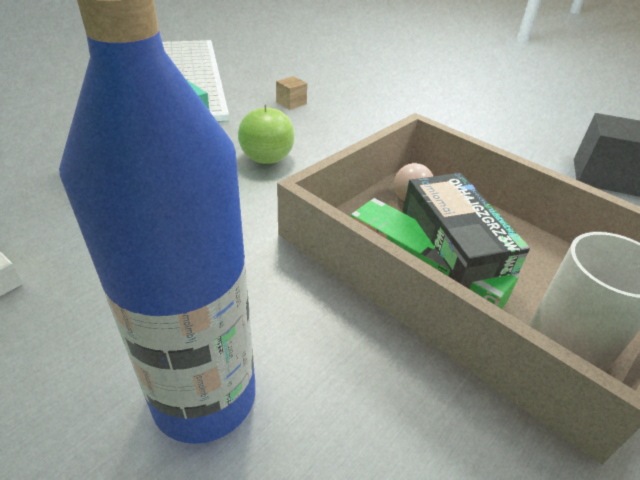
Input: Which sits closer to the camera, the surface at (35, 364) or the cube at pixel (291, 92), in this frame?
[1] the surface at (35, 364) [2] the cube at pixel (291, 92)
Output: 1
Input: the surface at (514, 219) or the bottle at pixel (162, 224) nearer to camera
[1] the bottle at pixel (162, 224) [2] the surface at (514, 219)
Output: 1
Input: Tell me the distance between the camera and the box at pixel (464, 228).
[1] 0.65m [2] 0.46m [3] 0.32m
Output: 2
